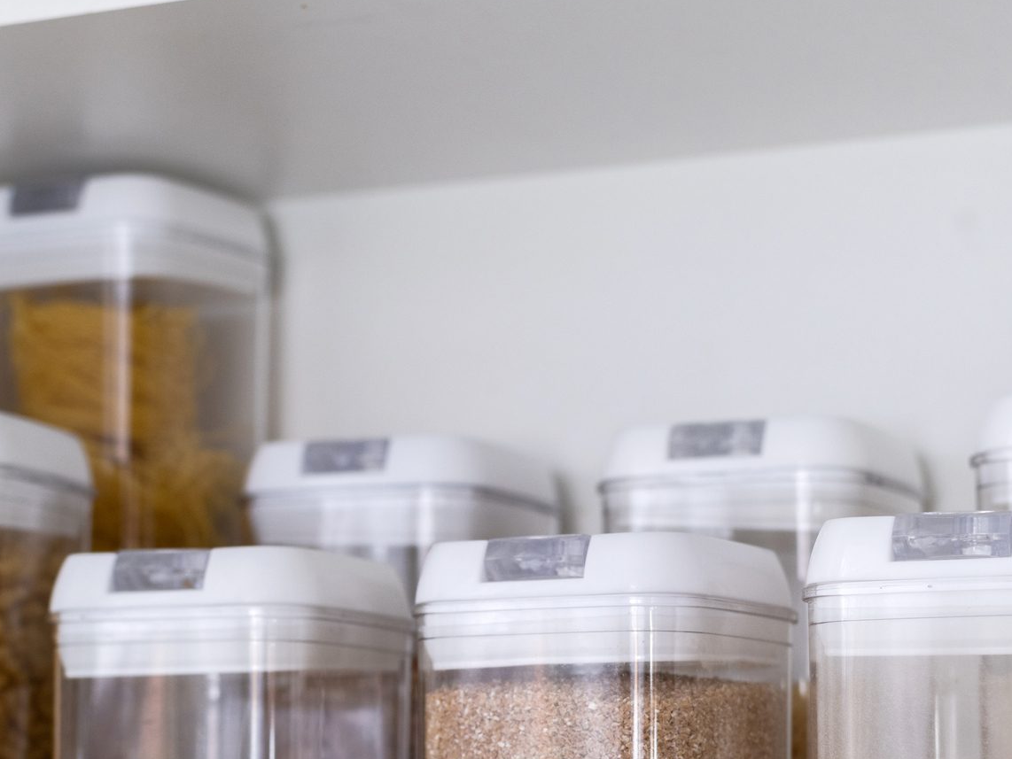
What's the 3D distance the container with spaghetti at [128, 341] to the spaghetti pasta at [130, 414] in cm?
2.5 centimetres or so.
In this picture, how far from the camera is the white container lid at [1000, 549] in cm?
77.0 centimetres, roughly.
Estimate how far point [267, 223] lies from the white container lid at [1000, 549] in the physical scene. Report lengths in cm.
Around 38.5 centimetres, point to point.
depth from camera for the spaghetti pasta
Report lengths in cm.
Roughly 99.6 centimetres from the viewpoint.
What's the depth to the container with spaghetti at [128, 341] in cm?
The depth is 99.9 centimetres.
